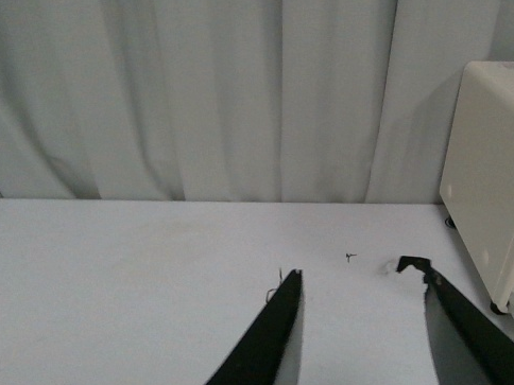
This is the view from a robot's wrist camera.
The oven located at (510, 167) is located 312 millimetres from the end effector's fingertips.
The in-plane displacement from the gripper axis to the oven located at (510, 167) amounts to 159 millimetres to the right and 103 millimetres down.
